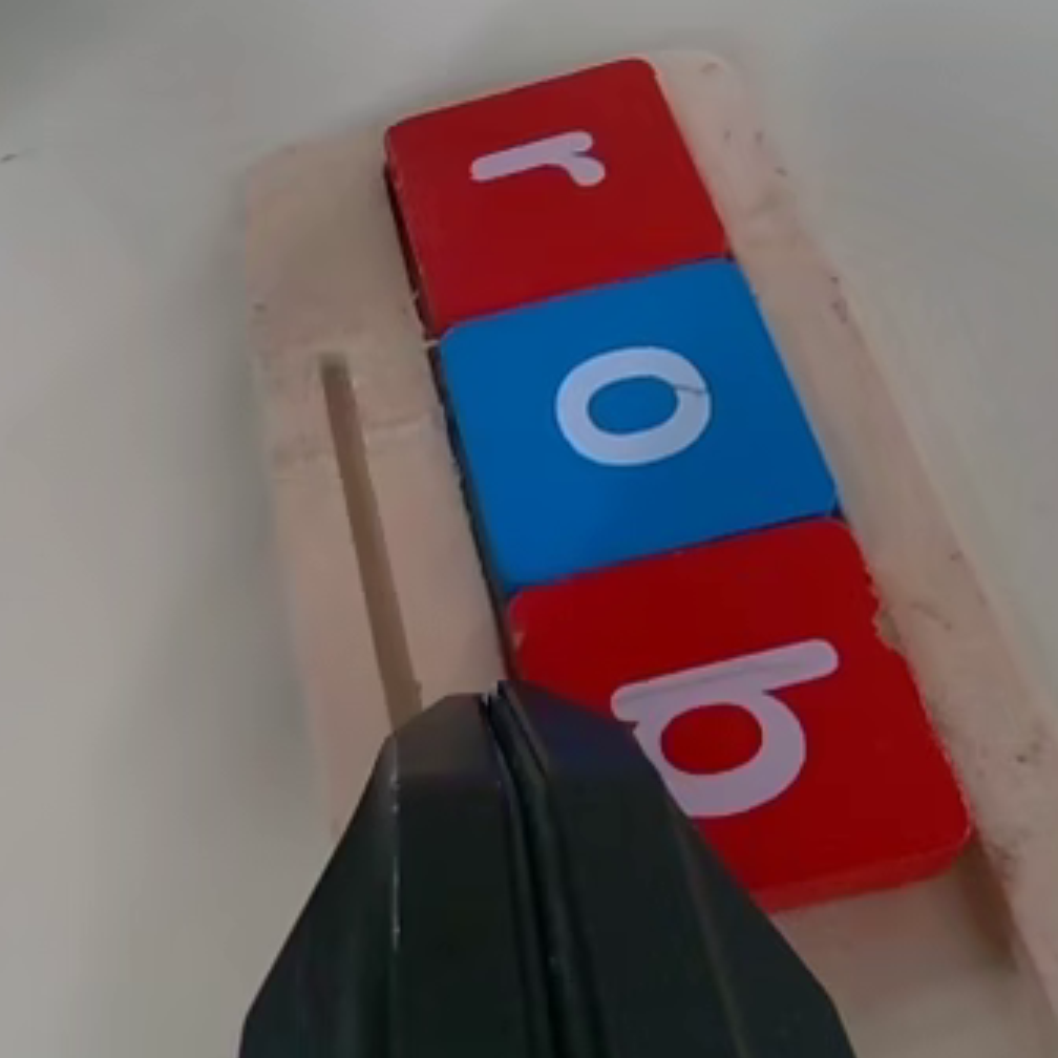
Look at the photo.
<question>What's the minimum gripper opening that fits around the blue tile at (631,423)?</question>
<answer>1.2 inches</answer>
